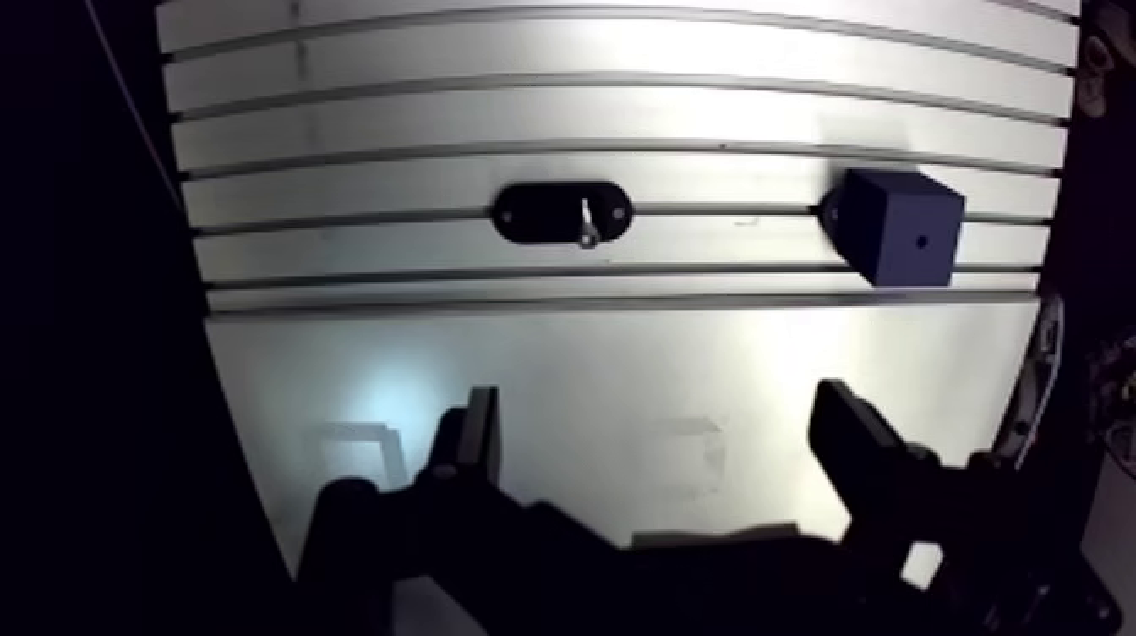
Across, is the black oval holder bigger than 3 centimetres?
Answer:
yep
Please tell me how long the black oval holder is. In centimeters, please.
Answer:
10.7 centimetres
Do you think the black oval holder or the smooth plate is closer to the camera?
Answer:
the black oval holder
Based on this photo, what's the distance between the dark blue cube located at [901, 229] and the smooth plate located at [643, 389] (centimeters)?
Answer:
25.4 centimetres
the depth at the dark blue cube (centimeters)?
Answer:
42.0 centimetres
